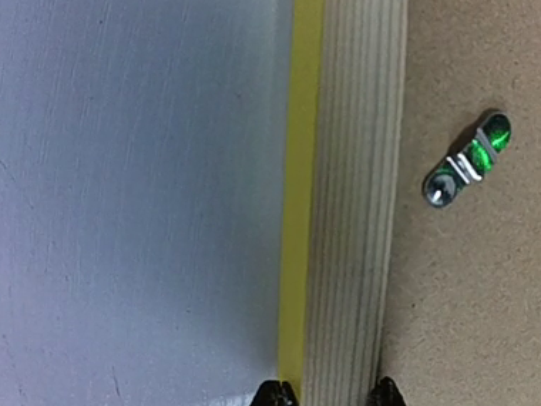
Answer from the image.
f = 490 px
(1) I'd like to know the distance between the spot at pixel [93, 386] and the spot at pixel [356, 22]. Use millimetres. Roughly is fine.
Solution: 93 mm.
(2) what is distance of the spot at pixel [385, 87] to the camera
Use millimetres. Roughly is fine.
Solution: 81 mm.
(3) How far is the spot at pixel [54, 341] from me, looking through this camera? Use millimetres. Roughly is fine.
Solution: 95 mm.
(4) Tell me the distance from the camera to the spot at pixel [93, 386]. Use millimetres. Roughly is fine.
Solution: 99 mm.
